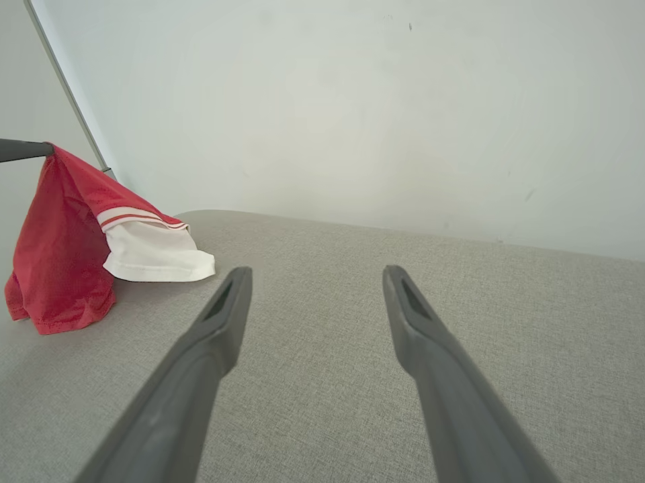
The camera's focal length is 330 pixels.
Input: Who's farther from the camera here, the point at (518, 292) or the point at (226, 50)?
Output: The point at (226, 50)
Input: Need depth of the point at (217, 204) from the camera. (in centimetres) Round it. Don't use digits.
Output: Eighty-three centimetres
Input: Give the pixel coordinates of the garment. Don't guess: give "n/a" if it isn't shown.
Output: (67, 261)
